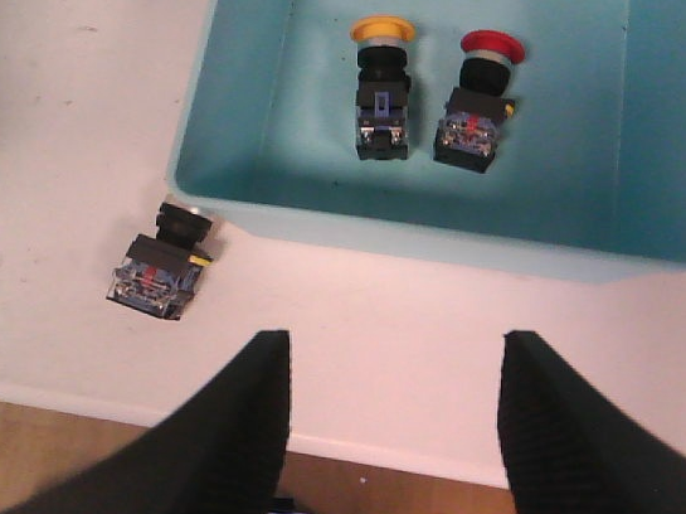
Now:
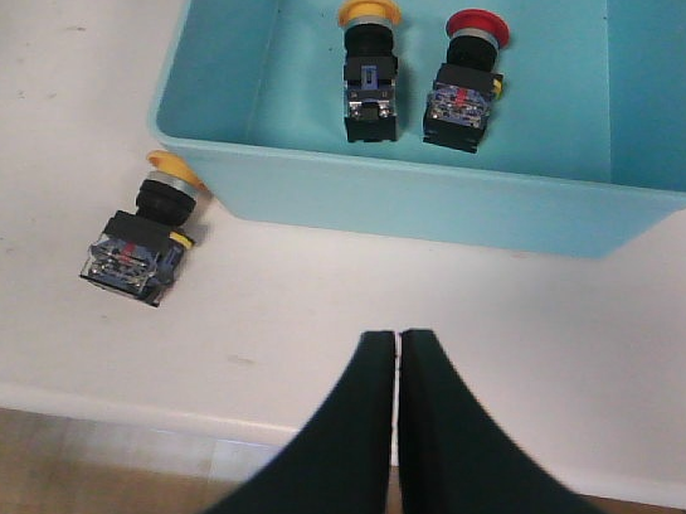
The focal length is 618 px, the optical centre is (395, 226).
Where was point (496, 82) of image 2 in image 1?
[508, 107]
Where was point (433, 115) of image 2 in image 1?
[444, 141]
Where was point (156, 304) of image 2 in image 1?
[178, 318]
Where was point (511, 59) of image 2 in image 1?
[526, 74]
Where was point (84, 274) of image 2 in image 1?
[110, 295]
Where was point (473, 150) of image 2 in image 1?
[483, 171]
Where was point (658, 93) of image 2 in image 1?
[667, 138]
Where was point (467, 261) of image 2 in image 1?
[471, 283]
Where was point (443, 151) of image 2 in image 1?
[453, 171]
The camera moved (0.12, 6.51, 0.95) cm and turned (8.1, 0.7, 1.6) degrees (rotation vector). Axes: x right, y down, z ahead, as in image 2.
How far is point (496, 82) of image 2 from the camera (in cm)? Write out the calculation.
Match in image 1: (508, 107)
Lens distortion: small
Corrected for the turn = (508, 107) rotated by (-8.1, -0.7, -1.6) degrees = (496, 193)
Shift in y = 193 − 82 = 111 px
Pixels from centre = 193 − 226 = -33 px
Depth = (focal length × move down − pixels from centre × move ahead) / shift = (618 × 6.51 − (-33) × 0.95) / 111 = (4023.18 − (-31.35)) / 111 = 4054.53 / 111 = 36.5 cm
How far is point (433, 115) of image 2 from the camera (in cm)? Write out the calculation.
Match in image 1: (444, 141)
Lens distortion: small
Corrected for the turn = (444, 141) rotated by (-8.1, -0.7, -1.6) degrees = (435, 228)
Shift in y = 228 − 115 = 113 px
Pixels from centre = 228 − 226 = 2 px
Depth = (focal length × move down − pixels from centre × move ahead) / shift = (618 × 6.51 − 2 × 0.95) / 113 = (4023.18 − 1.9) / 113 = 4021.28 / 113 = 35.6 cm
